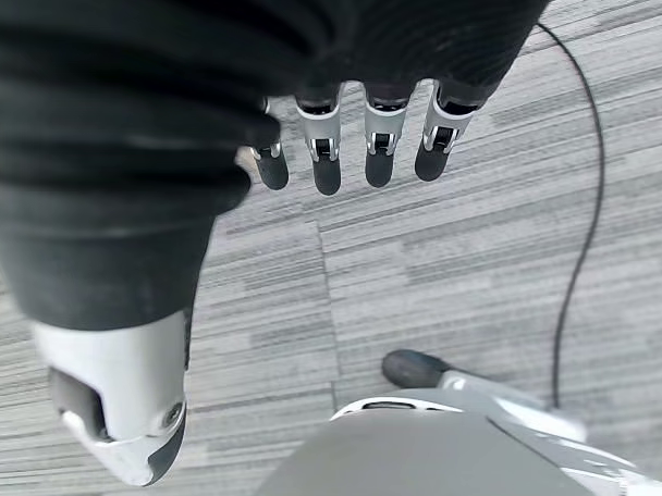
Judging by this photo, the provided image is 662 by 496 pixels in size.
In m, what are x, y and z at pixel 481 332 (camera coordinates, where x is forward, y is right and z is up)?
(0.542, 0.234, -0.132)

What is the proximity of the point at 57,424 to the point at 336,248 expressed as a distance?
0.728 meters

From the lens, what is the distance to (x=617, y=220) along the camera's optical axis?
53.4 centimetres

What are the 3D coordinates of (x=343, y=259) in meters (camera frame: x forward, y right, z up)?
(0.618, 0.022, -0.021)

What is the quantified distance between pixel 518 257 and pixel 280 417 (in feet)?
1.566

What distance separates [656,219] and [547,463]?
1.770ft

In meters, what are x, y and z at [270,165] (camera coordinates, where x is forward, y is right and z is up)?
(0.161, -0.028, 0.038)

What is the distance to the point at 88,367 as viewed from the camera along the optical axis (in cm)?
6.5

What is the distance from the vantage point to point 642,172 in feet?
1.771

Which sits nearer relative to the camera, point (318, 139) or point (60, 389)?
point (60, 389)

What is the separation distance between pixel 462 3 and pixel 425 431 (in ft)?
0.598

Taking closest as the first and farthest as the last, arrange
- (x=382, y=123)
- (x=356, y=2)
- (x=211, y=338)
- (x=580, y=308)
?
(x=356, y=2) → (x=382, y=123) → (x=580, y=308) → (x=211, y=338)

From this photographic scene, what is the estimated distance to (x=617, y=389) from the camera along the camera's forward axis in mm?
490

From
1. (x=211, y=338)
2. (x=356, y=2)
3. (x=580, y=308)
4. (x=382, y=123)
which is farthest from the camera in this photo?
(x=211, y=338)

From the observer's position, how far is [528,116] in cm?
59.8

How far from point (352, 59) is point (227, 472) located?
70.8 centimetres

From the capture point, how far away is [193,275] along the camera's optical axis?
7.3 centimetres

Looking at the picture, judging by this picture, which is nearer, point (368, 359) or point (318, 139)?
point (318, 139)

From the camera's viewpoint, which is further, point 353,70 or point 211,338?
point 211,338

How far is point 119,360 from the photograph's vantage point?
0.067m

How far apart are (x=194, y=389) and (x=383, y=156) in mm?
636

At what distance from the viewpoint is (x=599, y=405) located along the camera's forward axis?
0.491 meters

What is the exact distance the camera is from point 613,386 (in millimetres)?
492
